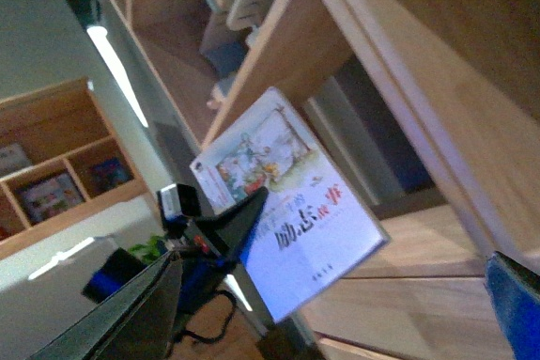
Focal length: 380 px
The held book near column 290, row 205 is located 27.4 centimetres from the end effector's fingertips.
